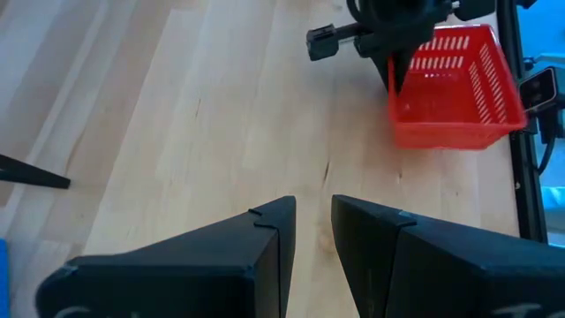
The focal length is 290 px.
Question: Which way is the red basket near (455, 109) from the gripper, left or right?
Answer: That's right.

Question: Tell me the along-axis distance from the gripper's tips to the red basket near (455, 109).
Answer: 26.5 cm ahead.

